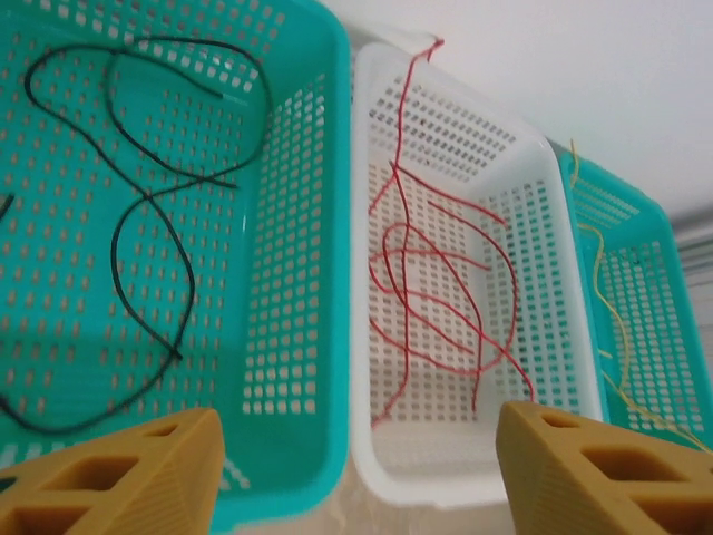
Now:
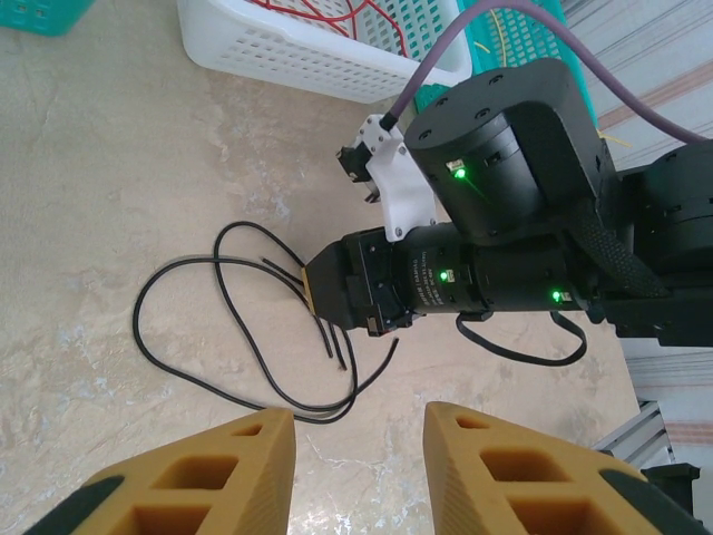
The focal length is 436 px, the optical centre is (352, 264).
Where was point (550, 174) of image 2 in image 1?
moved
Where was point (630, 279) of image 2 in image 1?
moved
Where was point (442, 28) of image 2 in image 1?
[576, 393]
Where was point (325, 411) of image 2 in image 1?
out of view
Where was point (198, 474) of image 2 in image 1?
on the gripper
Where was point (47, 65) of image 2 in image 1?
hidden
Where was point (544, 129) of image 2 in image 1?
moved
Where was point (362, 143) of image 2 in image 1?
out of view
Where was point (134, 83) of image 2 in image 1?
hidden
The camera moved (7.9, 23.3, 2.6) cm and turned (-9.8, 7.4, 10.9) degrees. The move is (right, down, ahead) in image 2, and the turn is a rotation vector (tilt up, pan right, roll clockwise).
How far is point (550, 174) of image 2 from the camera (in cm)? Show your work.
In image 1: it moved, so can't triangulate
Depth by eye ≈ 17.4 cm
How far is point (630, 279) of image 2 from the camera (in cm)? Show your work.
In image 1: it moved, so can't triangulate
Depth by eye ≈ 17.4 cm
